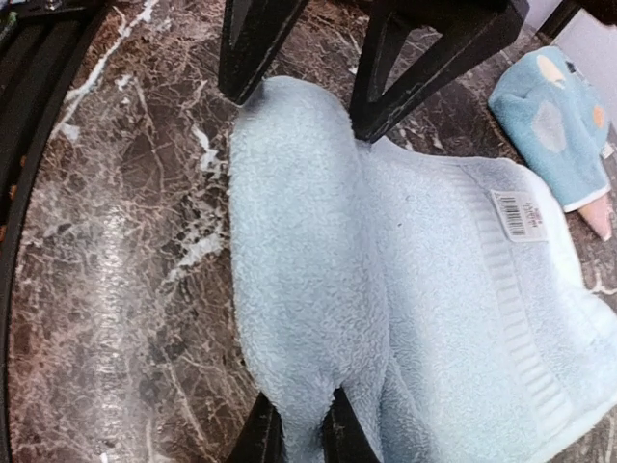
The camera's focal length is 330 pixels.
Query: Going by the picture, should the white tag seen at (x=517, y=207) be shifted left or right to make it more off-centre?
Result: right
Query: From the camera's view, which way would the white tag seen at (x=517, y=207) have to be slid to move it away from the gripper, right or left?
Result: right
